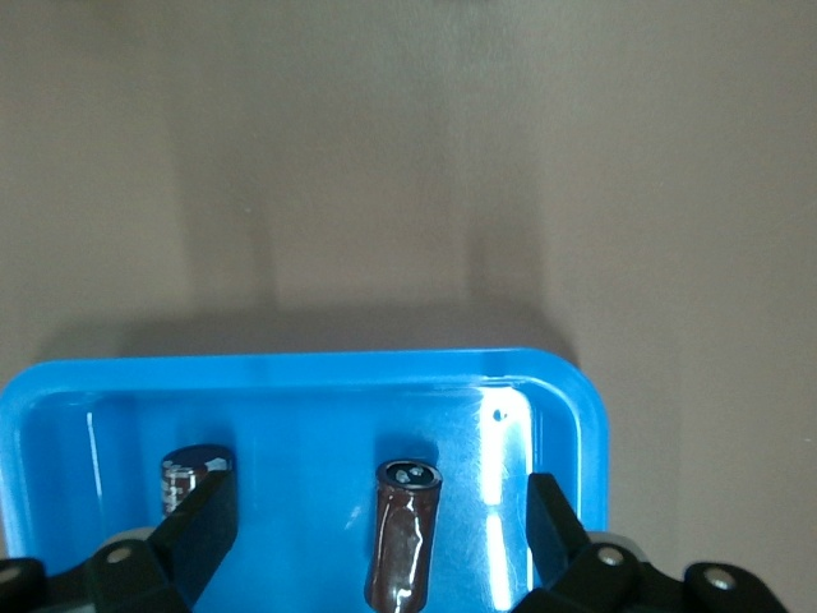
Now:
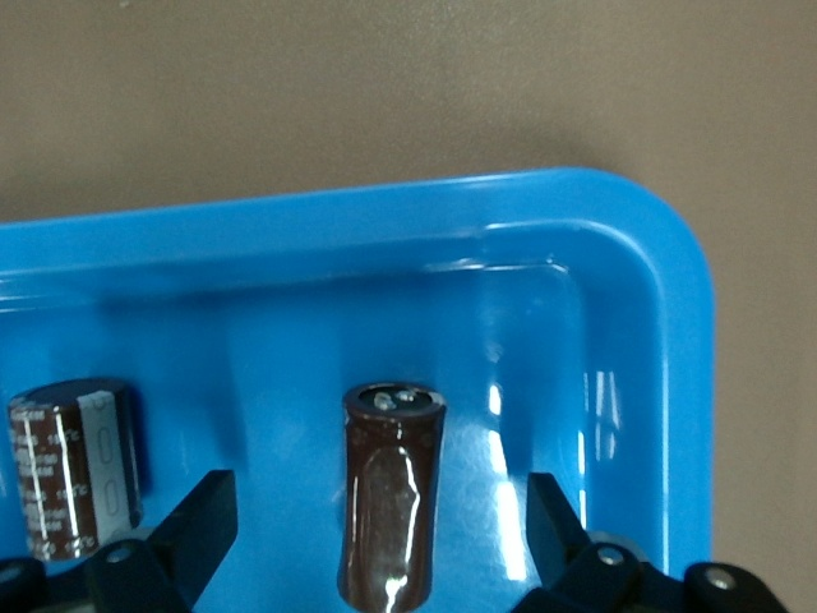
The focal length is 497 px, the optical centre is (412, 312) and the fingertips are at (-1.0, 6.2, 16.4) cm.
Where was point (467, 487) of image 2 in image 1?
[454, 532]
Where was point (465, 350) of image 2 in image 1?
[456, 441]
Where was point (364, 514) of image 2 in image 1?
[385, 549]
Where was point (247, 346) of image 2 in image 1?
[311, 428]
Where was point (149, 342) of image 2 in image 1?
[245, 423]
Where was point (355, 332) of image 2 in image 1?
[384, 424]
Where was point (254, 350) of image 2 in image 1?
[316, 431]
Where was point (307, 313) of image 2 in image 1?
[353, 410]
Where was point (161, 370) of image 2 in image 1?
[250, 440]
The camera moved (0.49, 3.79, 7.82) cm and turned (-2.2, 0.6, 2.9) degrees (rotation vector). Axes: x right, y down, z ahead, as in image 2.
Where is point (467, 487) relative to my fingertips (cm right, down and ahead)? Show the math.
In image 1: (454, 532)
Lens distortion: small, but there's too little parallax to triangulate reliably
Estimated depth ≈ 16.1 cm
Right of the camera = (x - centre x) * depth / focal length = (467 - 412) * 16.1 / 497 = 1.8 cm
Down from the camera = (y - centre y) * depth / focal length = (487 - 312) * 16.1 / 497 = 5.7 cm
Offset = (right, down, depth) - fingertips = (1.8, 5.7, 16.1) - (-1.0, 6.2, 16.4) = (2.8, -0.5, -0.3) cm
Is that point where the fingertips would close? maybe
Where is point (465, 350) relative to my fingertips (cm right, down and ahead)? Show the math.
In image 1: (456, 441)
Lens distortion: small
With the camera's turn undone = (456, 441) rotated by (2.2, -0.6, -2.9) degrees = (456, 418)
Shift in y = 418 - 350 = 68 px
Pixels from centre = 418 - 312 = 106 px
Depth = (focal length * move down - pixels from centre * move ahead) / shift = (497 * 3.79 - 106 * 7.82) / 68 = (1883.63 - 828.92) / 68 = 1054.71 / 68 = 15.5 cm
Right of the camera = (x - centre x) * depth / focal length = (465 - 412) * 15.5 / 497 = 1.7 cm
Down from the camera = (y - centre y) * depth / focal length = (350 - 312) * 15.5 / 497 = 1.2 cm
Offset = (right, down, depth) - fingertips = (1.7, 1.2, 15.5) - (-1.0, 6.2, 16.4) = (2.7, -5.0, -0.9) cm
Is that point where the fingertips would close? no
